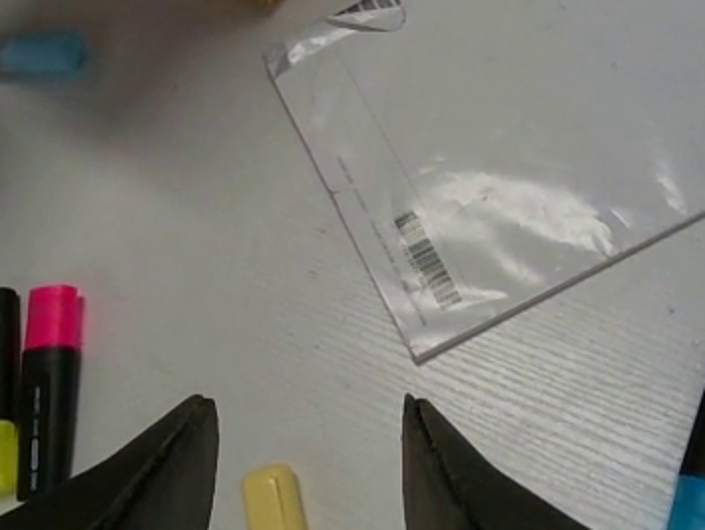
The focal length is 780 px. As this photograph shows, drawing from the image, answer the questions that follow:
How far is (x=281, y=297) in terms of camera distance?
1.204 ft

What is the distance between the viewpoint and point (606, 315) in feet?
1.06

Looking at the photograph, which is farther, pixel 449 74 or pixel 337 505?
pixel 449 74

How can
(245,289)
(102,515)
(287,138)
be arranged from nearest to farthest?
(102,515) < (245,289) < (287,138)

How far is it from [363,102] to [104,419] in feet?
0.65

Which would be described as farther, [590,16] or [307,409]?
[590,16]

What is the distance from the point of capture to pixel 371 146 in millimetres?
380

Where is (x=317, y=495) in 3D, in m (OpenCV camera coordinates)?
(-0.015, 0.098, 0.326)

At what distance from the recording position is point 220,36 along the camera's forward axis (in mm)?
439

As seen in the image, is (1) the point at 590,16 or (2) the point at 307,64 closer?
(1) the point at 590,16

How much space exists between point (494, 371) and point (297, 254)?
0.360 feet

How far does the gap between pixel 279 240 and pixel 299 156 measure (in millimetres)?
45

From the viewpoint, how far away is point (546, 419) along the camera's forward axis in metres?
0.31

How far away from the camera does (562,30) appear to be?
375 millimetres

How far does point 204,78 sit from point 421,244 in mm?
163

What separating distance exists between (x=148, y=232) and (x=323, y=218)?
0.09 m

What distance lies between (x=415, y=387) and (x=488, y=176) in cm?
10.2

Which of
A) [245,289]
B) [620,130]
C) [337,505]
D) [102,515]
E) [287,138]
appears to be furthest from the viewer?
[287,138]

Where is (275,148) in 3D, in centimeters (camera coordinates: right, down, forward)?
(-3.9, -5.8, 40.1)

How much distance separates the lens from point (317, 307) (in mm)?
360

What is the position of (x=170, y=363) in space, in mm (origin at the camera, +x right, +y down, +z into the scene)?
(-87, 47, 369)

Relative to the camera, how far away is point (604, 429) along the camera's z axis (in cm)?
30.7

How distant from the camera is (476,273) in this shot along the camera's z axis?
343mm
